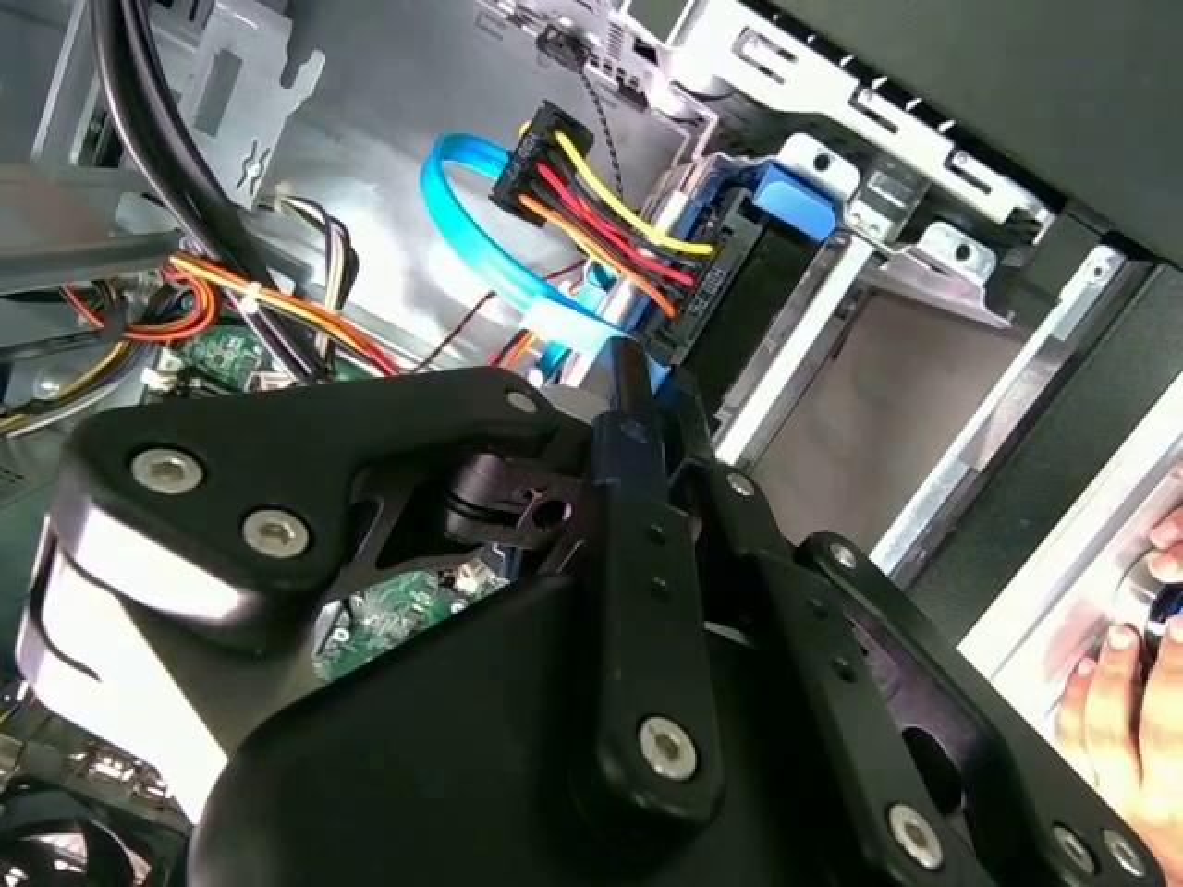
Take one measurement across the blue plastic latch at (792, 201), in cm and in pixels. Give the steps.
Physical span ≈ 1.8 cm
Edge pixels: (760, 182), (835, 226)
Span in the image = √((835 − 760)² + (226 − 182)²) = 87 px
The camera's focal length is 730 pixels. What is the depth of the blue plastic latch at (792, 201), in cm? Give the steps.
Depth = focal length × physical span ÷ span in the image = 730 × 1.8 ÷ 87 = 15.1 cm
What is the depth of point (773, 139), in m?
0.18
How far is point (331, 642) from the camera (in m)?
0.35
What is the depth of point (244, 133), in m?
0.24
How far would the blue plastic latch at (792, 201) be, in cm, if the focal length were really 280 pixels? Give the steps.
Depth = focal length × physical span ÷ span in the image = 280 × 1.8 ÷ 87 = 5.8 cm
